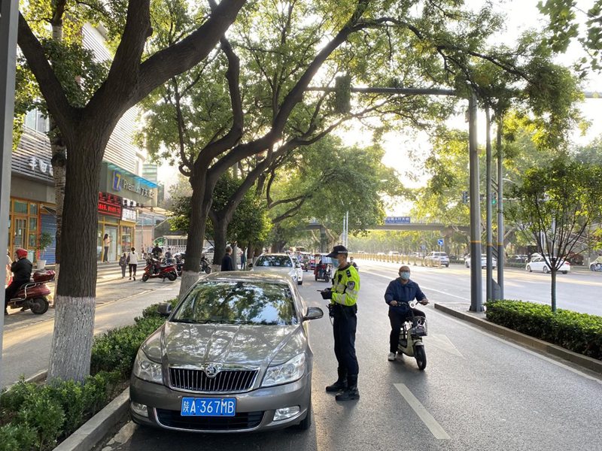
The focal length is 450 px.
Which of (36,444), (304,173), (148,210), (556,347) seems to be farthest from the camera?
(148,210)

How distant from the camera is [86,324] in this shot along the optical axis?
16.0ft

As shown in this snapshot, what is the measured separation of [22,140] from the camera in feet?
63.1

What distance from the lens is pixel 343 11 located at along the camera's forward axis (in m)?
9.35

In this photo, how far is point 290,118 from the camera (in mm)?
16250

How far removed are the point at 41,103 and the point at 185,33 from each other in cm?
452

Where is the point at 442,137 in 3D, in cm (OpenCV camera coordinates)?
(485, -302, 1560)

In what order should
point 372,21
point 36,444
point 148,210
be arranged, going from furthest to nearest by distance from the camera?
1. point 148,210
2. point 372,21
3. point 36,444

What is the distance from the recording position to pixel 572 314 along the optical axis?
8.77 meters

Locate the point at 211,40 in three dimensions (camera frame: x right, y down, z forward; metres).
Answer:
(-1.09, -2.26, 5.55)

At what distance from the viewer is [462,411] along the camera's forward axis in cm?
491

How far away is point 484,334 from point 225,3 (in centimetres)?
831

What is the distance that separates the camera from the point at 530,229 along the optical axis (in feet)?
30.8

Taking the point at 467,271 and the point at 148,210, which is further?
the point at 148,210

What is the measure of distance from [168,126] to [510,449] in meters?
14.5

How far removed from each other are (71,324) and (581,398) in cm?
598

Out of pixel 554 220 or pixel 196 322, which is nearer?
pixel 196 322

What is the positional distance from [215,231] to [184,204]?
2093 millimetres

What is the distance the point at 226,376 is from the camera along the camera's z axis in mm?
3748

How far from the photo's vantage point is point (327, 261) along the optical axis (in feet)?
88.2

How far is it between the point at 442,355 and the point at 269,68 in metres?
9.28

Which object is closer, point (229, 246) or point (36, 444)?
point (36, 444)

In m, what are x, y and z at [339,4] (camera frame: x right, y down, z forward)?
(0.80, -4.57, 9.38)
